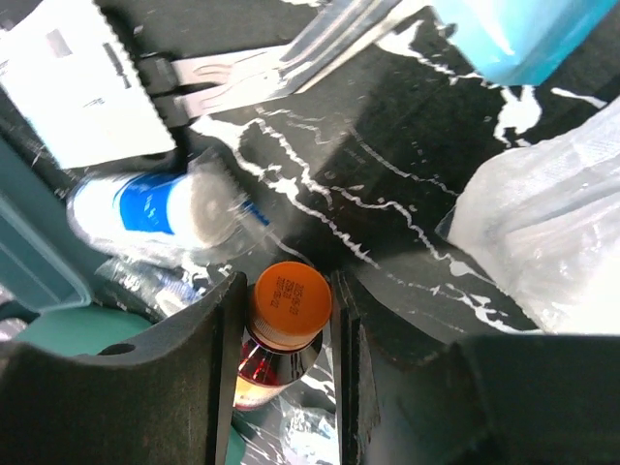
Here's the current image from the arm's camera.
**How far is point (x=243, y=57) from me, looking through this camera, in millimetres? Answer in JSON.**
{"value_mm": 117}

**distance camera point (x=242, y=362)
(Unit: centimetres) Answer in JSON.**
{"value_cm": 14.3}

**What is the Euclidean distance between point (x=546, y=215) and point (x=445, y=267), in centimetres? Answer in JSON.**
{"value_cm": 4.0}

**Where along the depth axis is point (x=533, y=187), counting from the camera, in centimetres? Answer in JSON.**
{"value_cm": 9.9}

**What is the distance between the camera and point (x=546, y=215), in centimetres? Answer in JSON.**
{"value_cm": 10.2}

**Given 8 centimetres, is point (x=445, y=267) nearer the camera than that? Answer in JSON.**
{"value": false}

